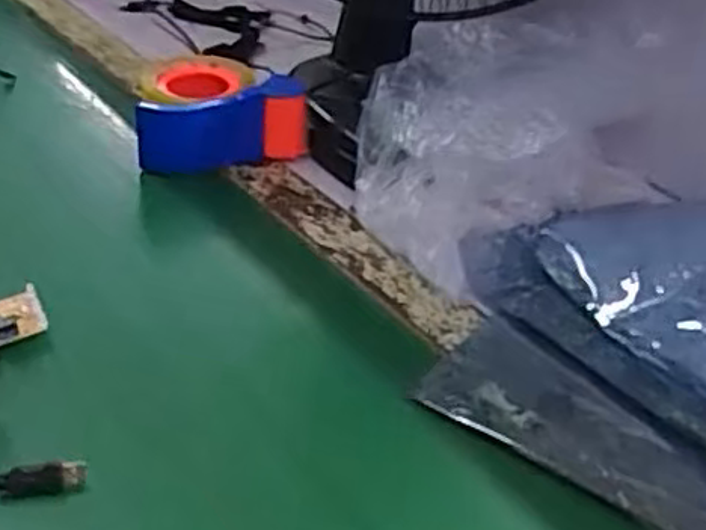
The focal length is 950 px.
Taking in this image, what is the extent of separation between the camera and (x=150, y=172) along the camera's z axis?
2.559ft

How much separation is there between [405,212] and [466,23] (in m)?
0.164

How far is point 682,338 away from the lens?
0.639m

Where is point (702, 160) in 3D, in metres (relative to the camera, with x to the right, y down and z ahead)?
(0.259, -0.080, 0.775)

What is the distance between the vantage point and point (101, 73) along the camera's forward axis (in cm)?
97.1

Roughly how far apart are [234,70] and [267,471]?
43.7 centimetres

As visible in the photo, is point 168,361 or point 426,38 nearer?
point 168,361

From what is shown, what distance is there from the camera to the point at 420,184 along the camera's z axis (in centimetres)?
74.0

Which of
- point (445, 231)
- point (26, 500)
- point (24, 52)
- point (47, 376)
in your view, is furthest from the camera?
point (24, 52)

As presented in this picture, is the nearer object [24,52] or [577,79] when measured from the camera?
[577,79]

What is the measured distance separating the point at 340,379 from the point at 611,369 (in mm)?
165

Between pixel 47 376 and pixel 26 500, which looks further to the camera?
pixel 47 376

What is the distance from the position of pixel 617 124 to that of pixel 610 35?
0.067 meters

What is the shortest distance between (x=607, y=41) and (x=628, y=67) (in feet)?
0.087

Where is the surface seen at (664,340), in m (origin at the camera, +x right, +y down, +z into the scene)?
(0.189, 0.046, 0.637)

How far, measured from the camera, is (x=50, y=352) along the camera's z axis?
58.7cm

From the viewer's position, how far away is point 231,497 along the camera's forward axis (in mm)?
510

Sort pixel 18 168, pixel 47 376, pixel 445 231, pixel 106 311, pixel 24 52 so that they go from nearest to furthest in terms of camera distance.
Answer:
1. pixel 47 376
2. pixel 106 311
3. pixel 445 231
4. pixel 18 168
5. pixel 24 52

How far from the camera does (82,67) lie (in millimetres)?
987

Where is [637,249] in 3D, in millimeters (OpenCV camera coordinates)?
(189, -11, 693)

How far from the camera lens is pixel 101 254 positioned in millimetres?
691

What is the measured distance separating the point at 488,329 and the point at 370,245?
12.1cm

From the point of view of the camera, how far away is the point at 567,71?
2.469 ft
